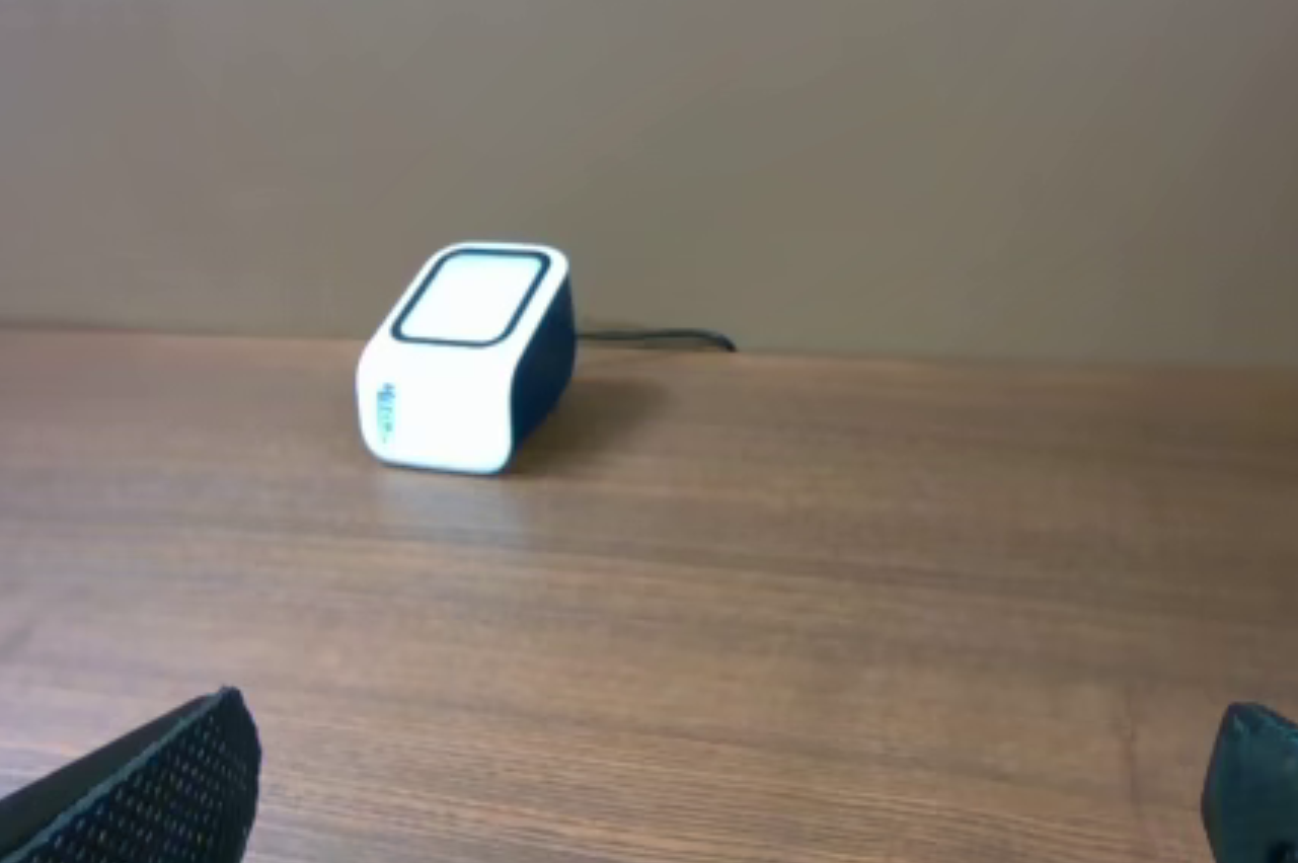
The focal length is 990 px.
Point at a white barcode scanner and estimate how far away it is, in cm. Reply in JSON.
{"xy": [469, 354], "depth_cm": 50.1}
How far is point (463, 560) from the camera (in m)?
0.45
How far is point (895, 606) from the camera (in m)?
0.40
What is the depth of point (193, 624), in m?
0.41
